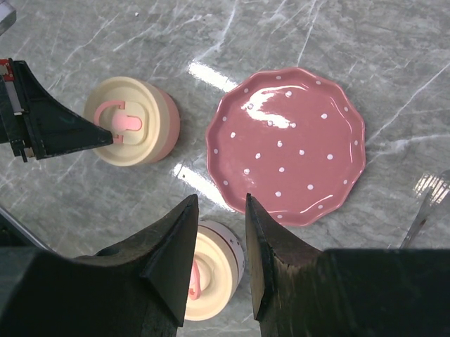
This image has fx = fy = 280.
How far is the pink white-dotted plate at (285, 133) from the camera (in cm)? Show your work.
Real size ≈ 19.0 cm
Edges: (215, 116), (357, 177)
Apparent size = sqrt((357 - 215)^2 + (177 - 116)^2) = 155 px
Distance = focal length * real size / apparent size = 280 * 19.0 / 155 = 34.3 cm
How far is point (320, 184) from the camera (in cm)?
34.2
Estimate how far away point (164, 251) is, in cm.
8.3
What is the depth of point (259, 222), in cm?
10.4
